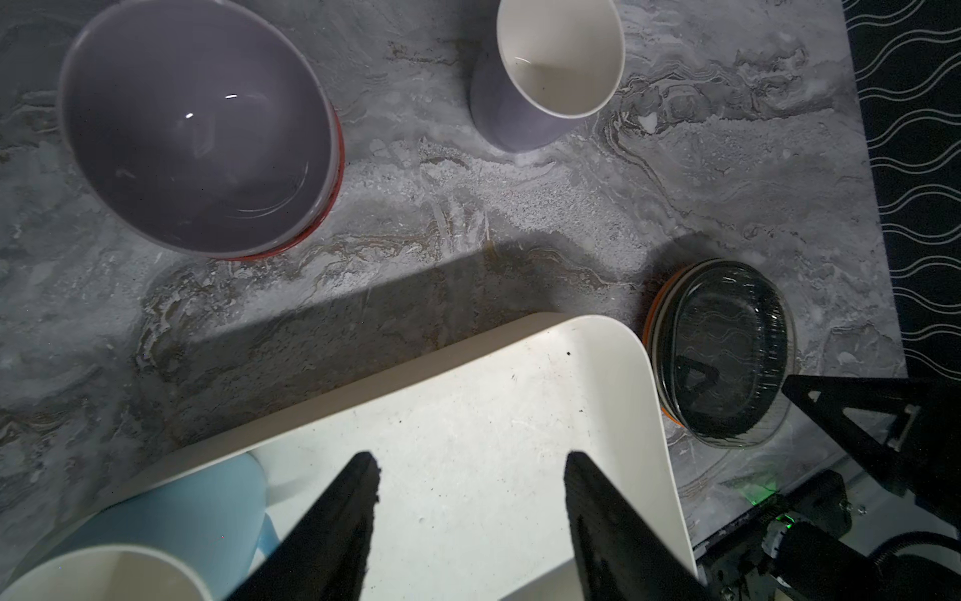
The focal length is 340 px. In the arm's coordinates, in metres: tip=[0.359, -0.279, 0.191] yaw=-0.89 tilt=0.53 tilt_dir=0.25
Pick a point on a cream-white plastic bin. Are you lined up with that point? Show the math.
Cream-white plastic bin: at (472, 422)
Spot straight below the gripper: (416, 356)
Error right in the picture ≈ 0.047 m
Error up in the picture ≈ -0.057 m
Picture right, in the arm's axes = (cos(yaw), sin(yaw)) = (cos(-0.89), sin(-0.89)) = (0.629, -0.777)
Picture up, in the arm's axes = (-sin(yaw), cos(yaw)) = (0.777, 0.629)
Move = error right * picture right + error up * picture up = 0.047 * (0.629, -0.777) + (-0.057) * (0.777, 0.629) = (-0.015, -0.072) m
New position = tip + move = (0.359, -0.279) + (-0.015, -0.072) = (0.344, -0.351) m
Length of the move = sqrt((-0.015)^2 + (-0.072)^2) = 0.074 m
Lined up (within 0.02 m)? 0.074 >= 0.02, so no
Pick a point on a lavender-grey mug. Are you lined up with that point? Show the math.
Lavender-grey mug: at (538, 107)
Spot straight below the gripper: (416, 356)
Error right in the picture ≈ 0.065 m
Error up in the picture ≈ 0.147 m
Picture right, in the arm's axes = (cos(yaw), sin(yaw)) = (cos(-0.89), sin(-0.89)) = (0.629, -0.777)
Picture up, in the arm's axes = (-sin(yaw), cos(yaw)) = (0.777, 0.629)
Move = error right * picture right + error up * picture up = 0.065 * (0.629, -0.777) + 0.147 * (0.777, 0.629) = (0.155, 0.042) m
New position = tip + move = (0.359, -0.279) + (0.155, 0.042) = (0.514, -0.237) m
Length of the move = sqrt(0.155^2 + 0.042^2) = 0.161 m
Lined up (within 0.02 m)? 0.161 >= 0.02, so no
